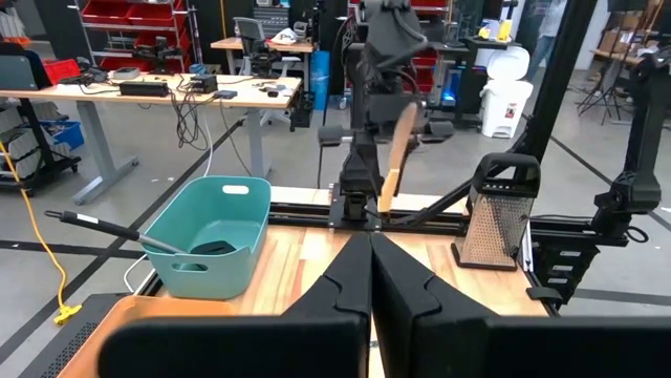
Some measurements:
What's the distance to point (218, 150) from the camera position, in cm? 324.9cm
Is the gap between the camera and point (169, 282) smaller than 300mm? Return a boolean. false
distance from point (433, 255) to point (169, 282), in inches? 20.8in
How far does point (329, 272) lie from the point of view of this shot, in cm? 7.7cm
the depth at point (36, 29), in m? 4.414m
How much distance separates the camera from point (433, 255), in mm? 743mm
